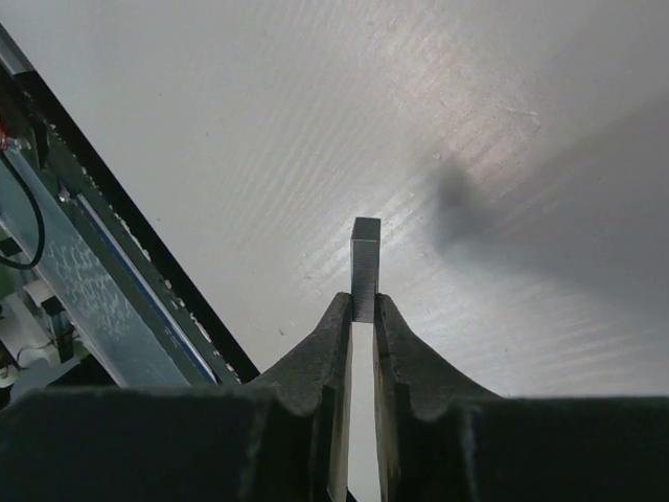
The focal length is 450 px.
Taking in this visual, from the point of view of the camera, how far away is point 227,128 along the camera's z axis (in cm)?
20.7

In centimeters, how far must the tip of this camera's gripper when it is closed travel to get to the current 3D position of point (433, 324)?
3.9

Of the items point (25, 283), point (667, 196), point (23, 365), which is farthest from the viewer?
point (23, 365)

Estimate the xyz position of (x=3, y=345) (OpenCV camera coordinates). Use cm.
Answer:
(-65.0, 18.7, 93.1)

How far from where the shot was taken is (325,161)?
0.561ft

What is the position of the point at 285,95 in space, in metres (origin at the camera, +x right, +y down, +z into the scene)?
(-0.018, -0.058, 0.169)

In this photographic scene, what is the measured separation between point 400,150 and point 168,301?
29.3 centimetres

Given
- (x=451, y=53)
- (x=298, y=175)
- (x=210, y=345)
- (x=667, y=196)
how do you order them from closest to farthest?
1. (x=667, y=196)
2. (x=451, y=53)
3. (x=298, y=175)
4. (x=210, y=345)

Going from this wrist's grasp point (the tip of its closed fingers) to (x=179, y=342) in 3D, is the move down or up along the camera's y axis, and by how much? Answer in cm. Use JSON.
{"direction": "down", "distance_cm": 6.3}

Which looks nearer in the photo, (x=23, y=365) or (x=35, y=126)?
(x=35, y=126)

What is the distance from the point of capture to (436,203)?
0.144 m

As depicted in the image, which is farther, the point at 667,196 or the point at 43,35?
the point at 43,35

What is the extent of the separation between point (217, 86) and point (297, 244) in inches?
3.01

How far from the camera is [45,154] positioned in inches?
16.13

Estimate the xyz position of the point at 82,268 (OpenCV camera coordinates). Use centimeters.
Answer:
(-28.5, 2.0, 53.0)

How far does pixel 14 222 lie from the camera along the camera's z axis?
0.697 m

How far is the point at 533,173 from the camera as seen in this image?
11.6cm

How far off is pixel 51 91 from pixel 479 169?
0.364 metres

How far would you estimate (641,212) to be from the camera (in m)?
0.101

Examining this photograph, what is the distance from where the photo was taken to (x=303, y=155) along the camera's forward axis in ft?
0.585

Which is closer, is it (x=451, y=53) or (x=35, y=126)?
(x=451, y=53)

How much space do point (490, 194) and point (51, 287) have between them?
805 millimetres

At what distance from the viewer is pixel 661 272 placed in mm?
105

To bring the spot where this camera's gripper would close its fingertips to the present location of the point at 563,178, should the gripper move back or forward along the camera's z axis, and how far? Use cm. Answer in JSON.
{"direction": "back", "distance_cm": 3.8}

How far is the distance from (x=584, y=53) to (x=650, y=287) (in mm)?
60

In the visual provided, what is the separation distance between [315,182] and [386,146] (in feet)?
0.140

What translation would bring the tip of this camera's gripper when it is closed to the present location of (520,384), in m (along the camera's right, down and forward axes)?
(0.056, 0.030, 0.006)
